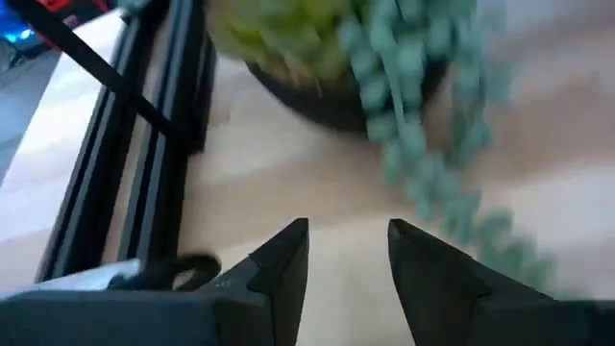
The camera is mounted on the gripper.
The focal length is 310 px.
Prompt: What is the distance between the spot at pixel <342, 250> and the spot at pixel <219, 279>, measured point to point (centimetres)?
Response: 8.8

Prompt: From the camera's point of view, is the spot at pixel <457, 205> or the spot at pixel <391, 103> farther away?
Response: spot at pixel <457, 205>

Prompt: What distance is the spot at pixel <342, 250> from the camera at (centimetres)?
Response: 14.6

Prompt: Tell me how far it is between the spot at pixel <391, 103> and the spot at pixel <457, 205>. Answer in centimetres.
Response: 5.8

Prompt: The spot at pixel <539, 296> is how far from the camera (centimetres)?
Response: 5.2

